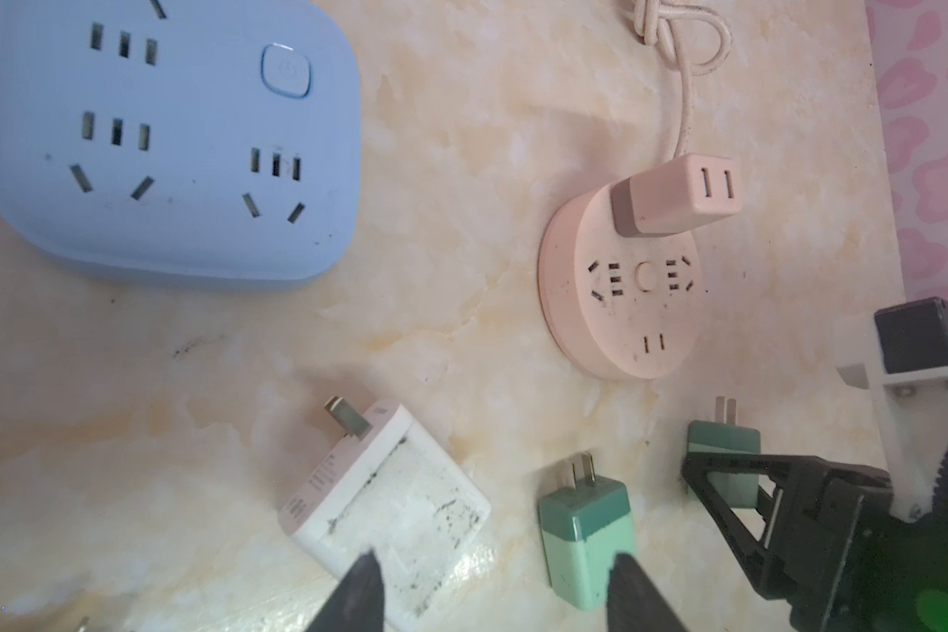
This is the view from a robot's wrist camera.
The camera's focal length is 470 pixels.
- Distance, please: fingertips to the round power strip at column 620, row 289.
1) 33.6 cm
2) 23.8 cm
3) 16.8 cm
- 3
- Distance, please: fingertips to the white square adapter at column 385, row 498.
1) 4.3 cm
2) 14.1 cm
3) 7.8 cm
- 3
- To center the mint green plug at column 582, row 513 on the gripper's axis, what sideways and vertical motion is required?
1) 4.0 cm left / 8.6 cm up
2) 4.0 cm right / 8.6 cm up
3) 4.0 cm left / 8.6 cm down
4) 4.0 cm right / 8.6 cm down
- 4
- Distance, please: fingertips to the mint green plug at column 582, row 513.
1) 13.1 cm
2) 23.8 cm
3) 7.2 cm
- 1
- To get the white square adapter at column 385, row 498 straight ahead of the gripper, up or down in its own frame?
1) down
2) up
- 1
